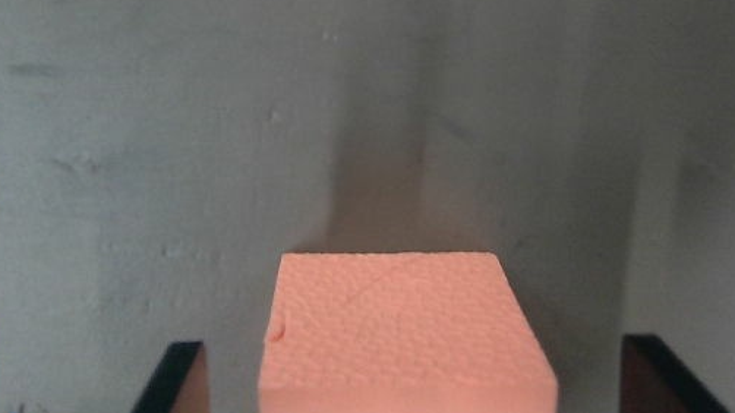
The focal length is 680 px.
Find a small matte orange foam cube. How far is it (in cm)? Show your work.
Position in the image: (403, 355)
Edge pixels: (264, 355), (543, 355)
Size in pixels = 543 - 264 = 279 px
True size ~ 5.8 cm
Depth = focal length * true size / size in pixels = 680 * 5.8 / 279 = 14.1 cm
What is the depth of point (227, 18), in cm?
17.4
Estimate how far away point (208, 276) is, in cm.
19.0
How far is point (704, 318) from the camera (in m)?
0.196
